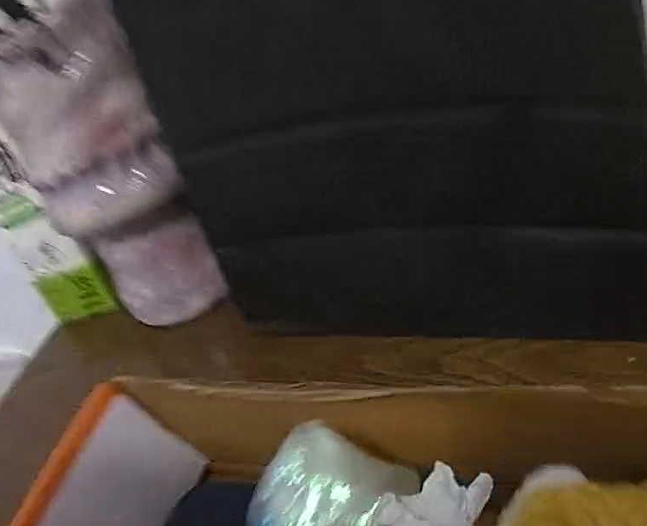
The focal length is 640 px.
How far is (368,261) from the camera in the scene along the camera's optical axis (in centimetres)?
33.9

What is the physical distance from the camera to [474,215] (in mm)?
298

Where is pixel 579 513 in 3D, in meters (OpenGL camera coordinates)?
(0.075, -0.073, -0.167)

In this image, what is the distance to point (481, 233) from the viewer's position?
30.0 cm

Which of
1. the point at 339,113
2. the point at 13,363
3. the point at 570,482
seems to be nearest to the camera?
the point at 570,482

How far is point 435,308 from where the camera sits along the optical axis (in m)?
0.34

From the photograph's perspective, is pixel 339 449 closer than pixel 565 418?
No

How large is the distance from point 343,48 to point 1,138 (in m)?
0.28

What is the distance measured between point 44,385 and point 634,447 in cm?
42.2

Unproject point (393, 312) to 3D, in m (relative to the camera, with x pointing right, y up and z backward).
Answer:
(0.039, -0.027, -0.350)

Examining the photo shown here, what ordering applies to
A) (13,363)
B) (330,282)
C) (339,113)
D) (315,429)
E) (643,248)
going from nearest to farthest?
1. (315,429)
2. (643,248)
3. (339,113)
4. (330,282)
5. (13,363)

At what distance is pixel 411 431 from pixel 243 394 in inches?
2.91

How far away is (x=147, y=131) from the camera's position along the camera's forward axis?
1.218 feet

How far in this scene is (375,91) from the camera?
0.28 metres

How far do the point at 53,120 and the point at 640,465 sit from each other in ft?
1.15

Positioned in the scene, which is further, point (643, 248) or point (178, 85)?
point (178, 85)

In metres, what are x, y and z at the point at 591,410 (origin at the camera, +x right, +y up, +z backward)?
(0.087, -0.046, -0.191)

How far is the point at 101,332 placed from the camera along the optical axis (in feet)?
1.60

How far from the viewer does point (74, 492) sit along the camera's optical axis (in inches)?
10.14

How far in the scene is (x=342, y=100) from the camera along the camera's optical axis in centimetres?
29.2

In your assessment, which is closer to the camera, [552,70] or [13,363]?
[552,70]

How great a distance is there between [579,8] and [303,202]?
0.17 meters

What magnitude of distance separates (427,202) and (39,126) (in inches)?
9.21
